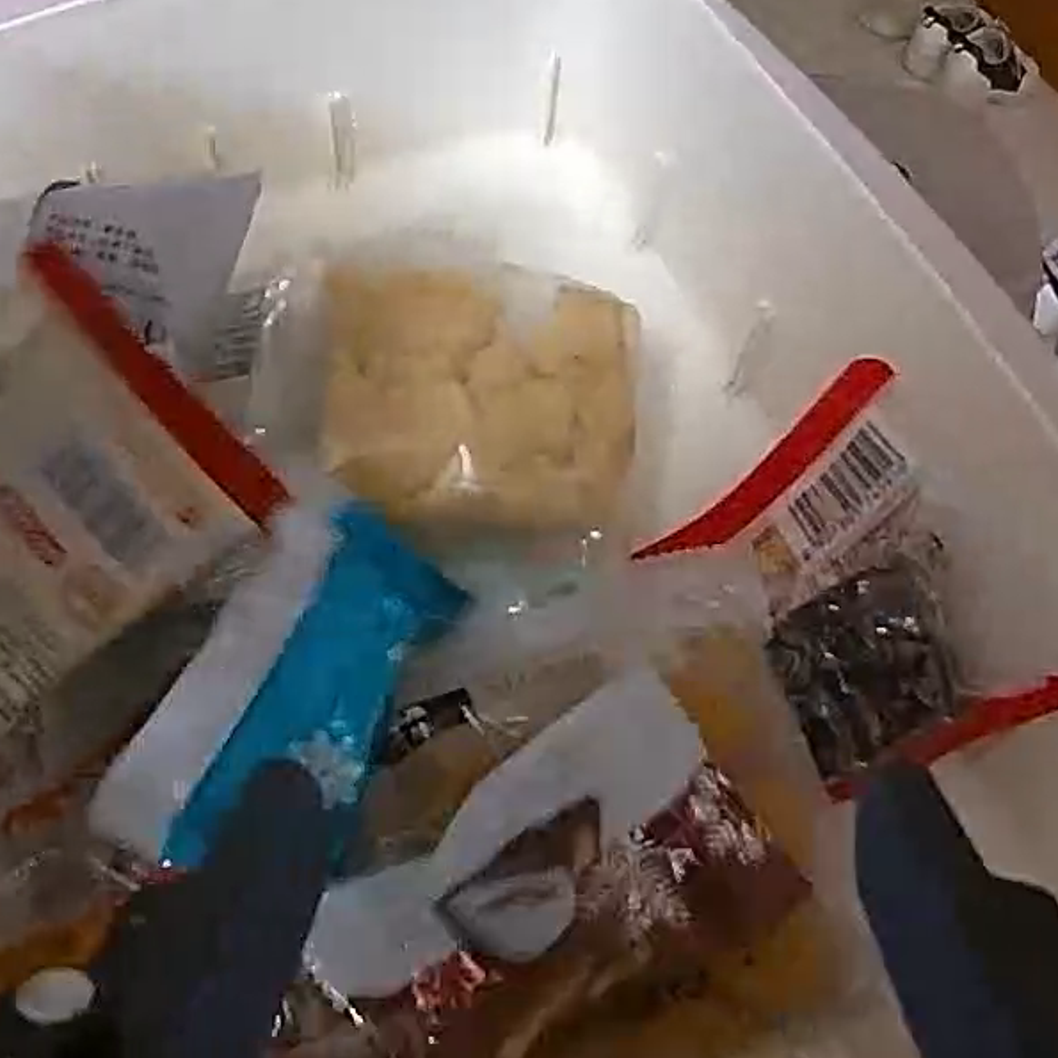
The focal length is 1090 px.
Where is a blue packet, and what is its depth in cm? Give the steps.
Pixel: (313, 641)
Edge pixels: (201, 649), (370, 761)
Size in pixels = √((370 − 201)² + (761 − 649)²) = 203 px
Actual size ≈ 3.6 cm
Depth = focal length × actual size ÷ size in pixels = 1090 × 3.6 ÷ 203 = 19.3 cm
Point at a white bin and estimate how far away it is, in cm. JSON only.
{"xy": [520, 79], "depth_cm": 32.4}
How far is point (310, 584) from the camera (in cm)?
19.1
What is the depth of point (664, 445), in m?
0.289
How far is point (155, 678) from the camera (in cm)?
18.8
